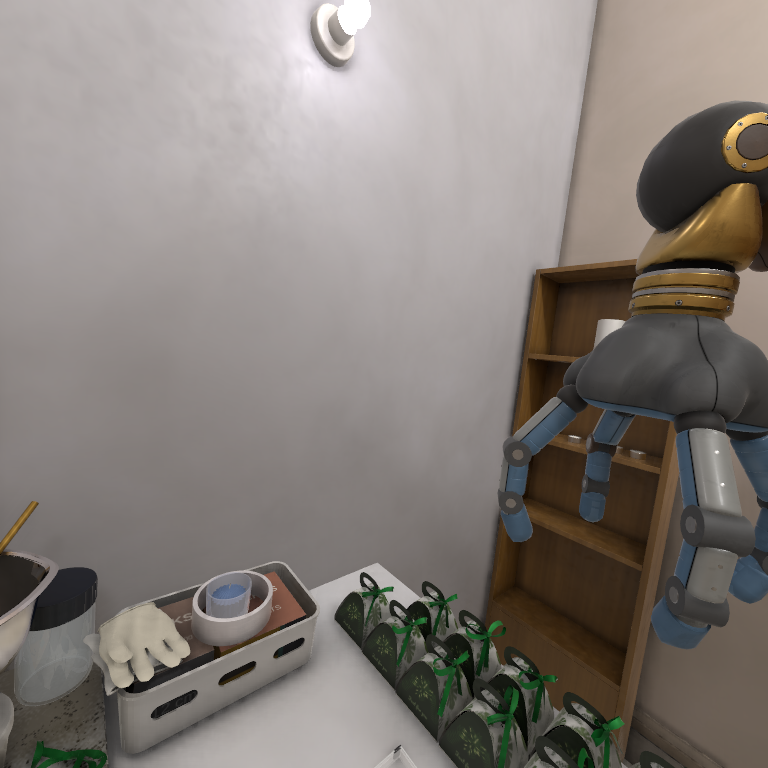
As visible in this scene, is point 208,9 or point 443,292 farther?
point 443,292

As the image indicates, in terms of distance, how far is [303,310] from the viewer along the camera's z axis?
644mm

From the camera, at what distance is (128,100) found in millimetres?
448

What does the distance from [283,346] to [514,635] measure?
1.21 m

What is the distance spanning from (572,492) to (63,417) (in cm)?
130.9

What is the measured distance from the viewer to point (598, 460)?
0.35 meters

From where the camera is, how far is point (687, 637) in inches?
7.54

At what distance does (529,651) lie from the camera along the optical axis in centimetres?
112.8

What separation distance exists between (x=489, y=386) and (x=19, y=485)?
101.2 centimetres

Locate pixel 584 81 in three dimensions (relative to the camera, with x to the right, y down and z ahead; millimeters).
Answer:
(678, -1023, 1192)

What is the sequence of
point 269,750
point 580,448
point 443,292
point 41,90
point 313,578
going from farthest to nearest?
point 580,448 → point 443,292 → point 313,578 → point 41,90 → point 269,750

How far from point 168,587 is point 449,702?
0.45m

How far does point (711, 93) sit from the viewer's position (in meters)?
0.96

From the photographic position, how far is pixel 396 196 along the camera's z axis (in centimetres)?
74.5

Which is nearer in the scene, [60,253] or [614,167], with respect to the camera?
[60,253]

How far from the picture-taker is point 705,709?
942 mm

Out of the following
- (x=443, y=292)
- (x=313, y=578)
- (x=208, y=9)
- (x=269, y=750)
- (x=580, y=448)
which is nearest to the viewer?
(x=269, y=750)

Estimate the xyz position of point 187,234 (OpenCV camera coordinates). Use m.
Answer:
(-0.284, -0.216, 0.510)

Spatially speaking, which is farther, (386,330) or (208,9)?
(386,330)

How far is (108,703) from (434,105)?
1123mm

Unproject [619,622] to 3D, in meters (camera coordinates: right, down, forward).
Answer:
(0.715, 0.724, 1.070)

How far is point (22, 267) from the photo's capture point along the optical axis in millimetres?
408

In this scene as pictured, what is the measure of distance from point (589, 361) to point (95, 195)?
0.58 m
